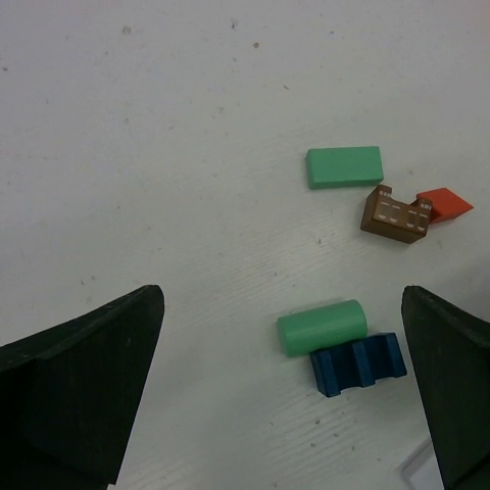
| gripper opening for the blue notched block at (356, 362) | 1.2in |
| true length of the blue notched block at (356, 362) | 2.4in |
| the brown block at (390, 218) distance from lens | 11.7in |
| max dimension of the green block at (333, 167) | 2.4in |
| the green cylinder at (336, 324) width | 1.0in |
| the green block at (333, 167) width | 1.2in |
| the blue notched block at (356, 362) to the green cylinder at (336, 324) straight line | 1.2in |
